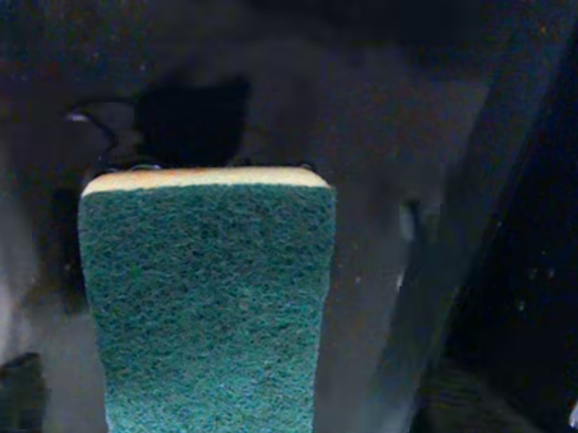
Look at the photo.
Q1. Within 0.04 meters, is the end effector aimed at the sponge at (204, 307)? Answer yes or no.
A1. Yes

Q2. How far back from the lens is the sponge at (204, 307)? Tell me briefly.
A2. Roughly 0.087 meters.

